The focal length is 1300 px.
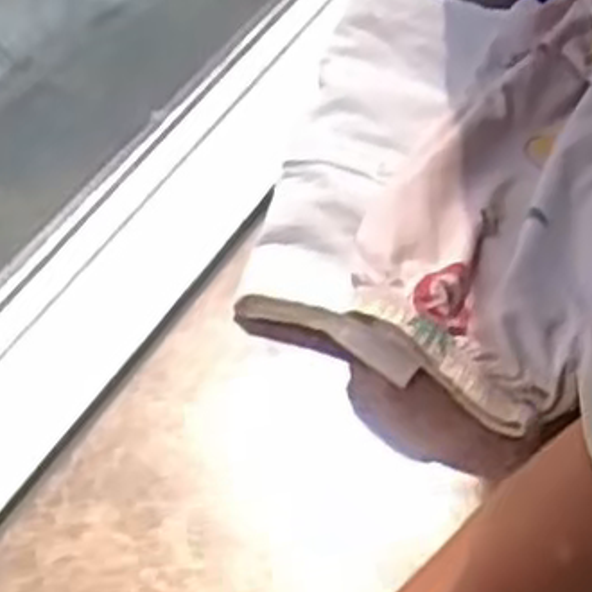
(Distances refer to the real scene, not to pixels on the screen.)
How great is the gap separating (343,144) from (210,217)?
0.091 metres

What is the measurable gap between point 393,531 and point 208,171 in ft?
0.891

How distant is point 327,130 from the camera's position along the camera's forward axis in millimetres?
786

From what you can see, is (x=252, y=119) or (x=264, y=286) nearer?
(x=264, y=286)

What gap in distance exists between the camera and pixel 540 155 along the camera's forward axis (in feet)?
2.626

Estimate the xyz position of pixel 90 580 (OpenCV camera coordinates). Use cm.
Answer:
(-9.9, 13.7, 63.0)

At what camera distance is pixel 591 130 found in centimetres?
77.8

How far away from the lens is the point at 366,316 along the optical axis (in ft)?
2.214

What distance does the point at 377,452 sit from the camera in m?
0.677

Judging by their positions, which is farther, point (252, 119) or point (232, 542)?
point (252, 119)

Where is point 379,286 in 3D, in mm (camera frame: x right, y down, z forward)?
(44, -5, 679)

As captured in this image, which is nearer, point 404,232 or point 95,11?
point 404,232

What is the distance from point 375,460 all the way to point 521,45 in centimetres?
31.0

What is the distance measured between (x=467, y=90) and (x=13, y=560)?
39.7 cm

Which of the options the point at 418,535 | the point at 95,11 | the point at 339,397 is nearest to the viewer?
the point at 418,535

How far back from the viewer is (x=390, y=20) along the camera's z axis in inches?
33.69

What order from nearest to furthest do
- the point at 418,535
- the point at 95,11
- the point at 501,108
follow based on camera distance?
the point at 418,535
the point at 501,108
the point at 95,11

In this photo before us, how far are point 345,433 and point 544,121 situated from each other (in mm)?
250

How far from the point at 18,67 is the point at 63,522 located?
33.3cm

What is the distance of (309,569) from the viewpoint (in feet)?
2.076

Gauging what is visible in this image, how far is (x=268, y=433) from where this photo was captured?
0.692 meters

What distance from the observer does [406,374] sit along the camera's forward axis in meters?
0.697

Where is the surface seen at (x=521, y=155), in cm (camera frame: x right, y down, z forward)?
(13.8, -8.6, 79.3)
